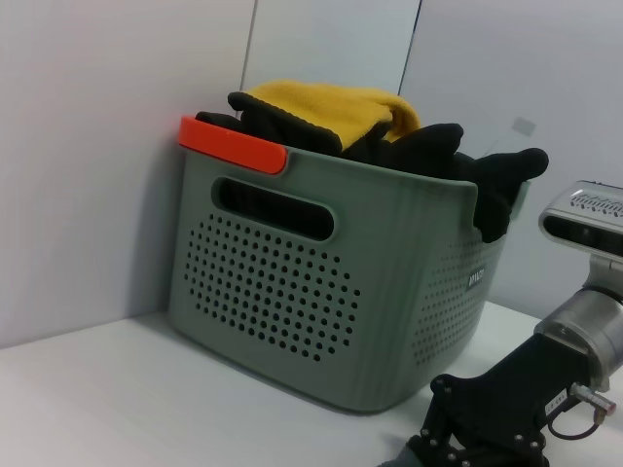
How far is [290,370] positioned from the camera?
477 mm

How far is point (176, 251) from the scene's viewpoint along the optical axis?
0.529 m

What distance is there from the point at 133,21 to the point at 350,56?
364 millimetres

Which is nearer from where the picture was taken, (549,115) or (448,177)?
(448,177)

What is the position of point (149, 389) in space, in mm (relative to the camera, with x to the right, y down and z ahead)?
(-115, 113, 441)

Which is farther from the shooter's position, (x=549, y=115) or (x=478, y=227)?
(x=549, y=115)

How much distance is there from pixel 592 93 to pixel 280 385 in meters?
0.611

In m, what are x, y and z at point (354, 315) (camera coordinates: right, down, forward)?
(0.037, 0.059, 0.445)

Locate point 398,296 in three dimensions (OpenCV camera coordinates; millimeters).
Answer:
(68, 44, 436)

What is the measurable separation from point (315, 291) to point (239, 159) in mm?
119

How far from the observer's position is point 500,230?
49.2 cm

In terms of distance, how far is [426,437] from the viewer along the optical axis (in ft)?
1.230

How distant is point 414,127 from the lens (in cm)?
59.3

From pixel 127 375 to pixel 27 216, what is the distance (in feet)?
0.455

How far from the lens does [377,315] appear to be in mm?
441

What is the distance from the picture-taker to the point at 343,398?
46.4 centimetres

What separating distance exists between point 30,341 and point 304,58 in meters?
0.408

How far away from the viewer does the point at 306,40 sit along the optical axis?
66.4 centimetres

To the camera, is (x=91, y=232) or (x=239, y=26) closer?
(x=91, y=232)

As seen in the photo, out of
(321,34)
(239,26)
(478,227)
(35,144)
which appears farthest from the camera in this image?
(321,34)

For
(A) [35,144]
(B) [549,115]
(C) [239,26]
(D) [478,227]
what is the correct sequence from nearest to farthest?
(A) [35,144] < (D) [478,227] < (C) [239,26] < (B) [549,115]

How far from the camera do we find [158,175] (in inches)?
20.84

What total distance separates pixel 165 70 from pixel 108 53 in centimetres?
6.1
